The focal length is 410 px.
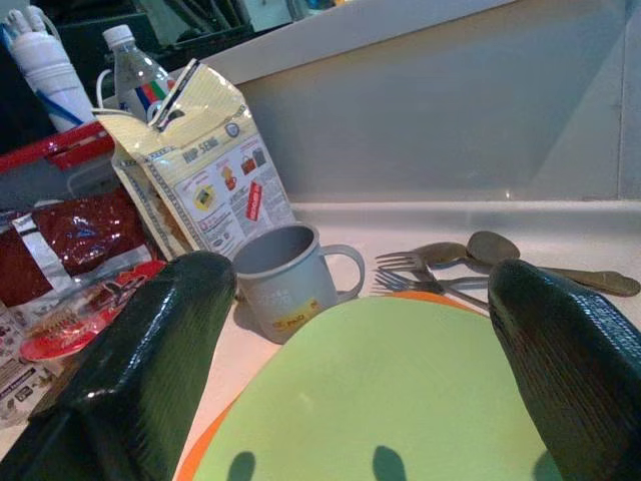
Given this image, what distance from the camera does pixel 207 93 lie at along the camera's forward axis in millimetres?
444

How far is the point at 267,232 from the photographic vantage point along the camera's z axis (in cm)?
39.0

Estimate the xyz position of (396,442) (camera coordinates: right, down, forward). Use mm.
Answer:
(42, 118, 235)

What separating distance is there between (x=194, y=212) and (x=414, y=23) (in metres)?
0.258

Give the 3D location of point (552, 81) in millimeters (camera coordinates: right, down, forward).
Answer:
(176, -122, 309)

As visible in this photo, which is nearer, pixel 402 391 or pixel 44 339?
pixel 402 391

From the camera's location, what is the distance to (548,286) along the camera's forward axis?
0.254 ft

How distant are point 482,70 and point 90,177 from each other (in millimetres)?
426

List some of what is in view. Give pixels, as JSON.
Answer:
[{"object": "water bottle", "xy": [135, 76]}]

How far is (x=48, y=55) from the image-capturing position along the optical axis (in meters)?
0.501

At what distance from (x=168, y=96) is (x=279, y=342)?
292 mm

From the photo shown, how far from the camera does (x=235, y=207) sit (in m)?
0.438

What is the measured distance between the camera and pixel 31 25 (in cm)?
49.4

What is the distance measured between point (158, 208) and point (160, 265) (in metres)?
0.058

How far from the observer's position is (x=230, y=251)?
0.431 meters

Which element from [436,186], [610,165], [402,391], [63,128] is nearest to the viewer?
[402,391]

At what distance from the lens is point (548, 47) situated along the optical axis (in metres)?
0.298

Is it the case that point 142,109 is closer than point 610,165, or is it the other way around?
point 610,165
